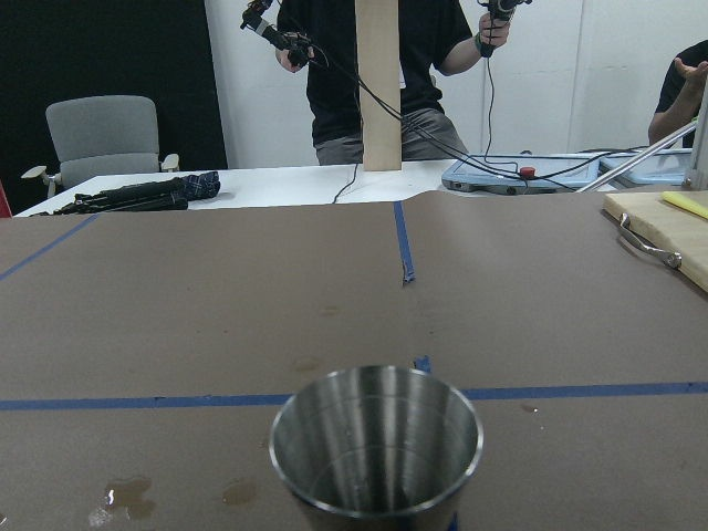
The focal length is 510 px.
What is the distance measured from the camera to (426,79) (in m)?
1.57

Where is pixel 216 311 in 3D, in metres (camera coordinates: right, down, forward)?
(-0.115, 0.036, 0.427)

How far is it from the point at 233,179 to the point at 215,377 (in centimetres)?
99.7

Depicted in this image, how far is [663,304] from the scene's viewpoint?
1.291ft

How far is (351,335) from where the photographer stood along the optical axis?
0.38 metres

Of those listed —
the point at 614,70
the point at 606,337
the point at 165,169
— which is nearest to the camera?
the point at 606,337

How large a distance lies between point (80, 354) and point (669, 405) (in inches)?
15.31

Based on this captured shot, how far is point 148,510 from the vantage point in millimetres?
245

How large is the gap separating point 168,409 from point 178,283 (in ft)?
0.62

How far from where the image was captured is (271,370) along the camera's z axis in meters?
0.34

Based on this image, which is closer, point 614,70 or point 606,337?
point 606,337

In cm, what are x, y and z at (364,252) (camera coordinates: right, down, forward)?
(1.0, -1.6, 52.4)

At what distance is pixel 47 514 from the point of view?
0.24m

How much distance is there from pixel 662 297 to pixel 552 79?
230.8 centimetres

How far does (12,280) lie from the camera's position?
1.674 feet

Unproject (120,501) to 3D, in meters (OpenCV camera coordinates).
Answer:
(-0.115, 0.114, 0.250)

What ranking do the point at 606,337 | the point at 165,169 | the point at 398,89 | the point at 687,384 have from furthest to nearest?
the point at 165,169 → the point at 398,89 → the point at 606,337 → the point at 687,384

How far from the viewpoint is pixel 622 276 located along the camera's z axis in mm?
440

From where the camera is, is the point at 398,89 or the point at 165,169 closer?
the point at 398,89

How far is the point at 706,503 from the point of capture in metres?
0.23

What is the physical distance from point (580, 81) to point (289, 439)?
2692 millimetres

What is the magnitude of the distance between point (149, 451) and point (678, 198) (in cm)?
55.2

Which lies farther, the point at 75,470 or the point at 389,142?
the point at 389,142
